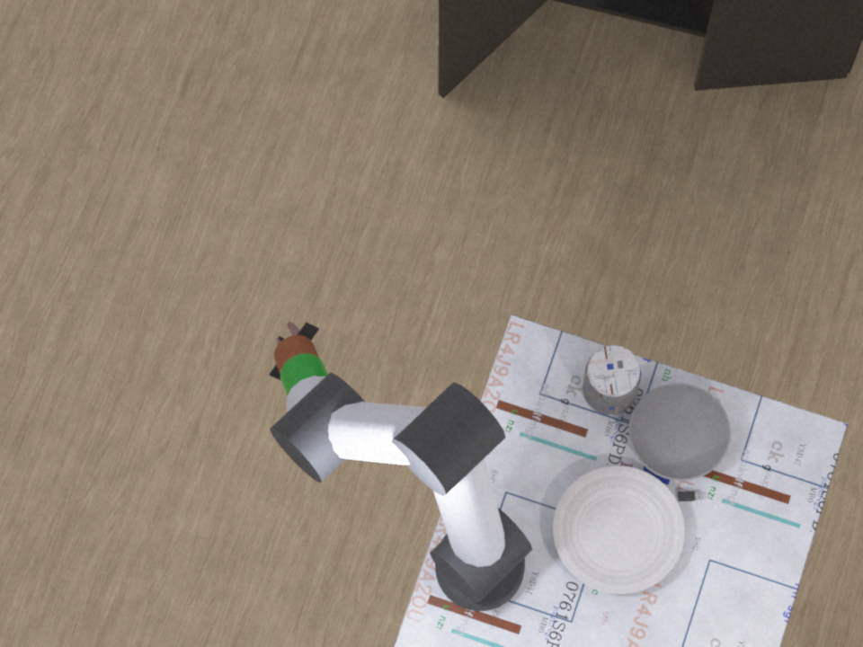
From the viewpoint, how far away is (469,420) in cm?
329.8

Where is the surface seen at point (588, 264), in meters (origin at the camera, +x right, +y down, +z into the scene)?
(0.294, -0.110, 4.692)

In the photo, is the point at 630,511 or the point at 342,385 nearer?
the point at 342,385

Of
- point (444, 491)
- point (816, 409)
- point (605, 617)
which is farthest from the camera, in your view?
point (816, 409)

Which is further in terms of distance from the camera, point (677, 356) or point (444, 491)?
point (677, 356)

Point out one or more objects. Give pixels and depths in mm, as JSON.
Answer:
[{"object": "plate", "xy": [618, 529], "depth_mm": 3838}, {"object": "USB stick", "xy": [689, 496], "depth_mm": 3849}]

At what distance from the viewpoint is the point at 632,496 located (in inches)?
151.72

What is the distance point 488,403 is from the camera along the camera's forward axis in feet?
12.823

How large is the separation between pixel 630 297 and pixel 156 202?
2.992 feet

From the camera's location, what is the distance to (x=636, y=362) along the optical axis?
3822mm

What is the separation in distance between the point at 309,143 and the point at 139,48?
38.7 cm

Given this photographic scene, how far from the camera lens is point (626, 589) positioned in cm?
379.0

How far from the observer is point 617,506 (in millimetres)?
3850

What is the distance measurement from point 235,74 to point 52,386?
2.326ft

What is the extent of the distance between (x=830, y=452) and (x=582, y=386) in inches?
15.61

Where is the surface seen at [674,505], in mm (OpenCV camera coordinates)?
(373, 279, 3831)

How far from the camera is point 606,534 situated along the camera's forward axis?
3836 mm

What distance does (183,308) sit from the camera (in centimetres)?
466.4
